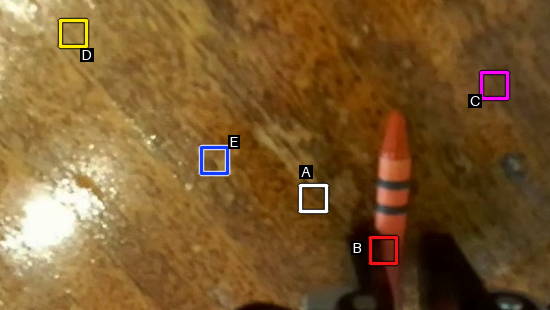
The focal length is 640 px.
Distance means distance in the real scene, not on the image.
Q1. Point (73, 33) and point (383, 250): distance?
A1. 0.091 meters

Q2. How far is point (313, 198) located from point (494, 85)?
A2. 0.052 meters

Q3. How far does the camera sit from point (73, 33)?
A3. 0.155 meters

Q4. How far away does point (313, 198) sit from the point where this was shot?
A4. 0.165 meters

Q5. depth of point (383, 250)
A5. 0.158 meters

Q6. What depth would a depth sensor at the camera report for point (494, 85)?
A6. 0.156 meters

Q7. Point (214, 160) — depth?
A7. 0.163 meters

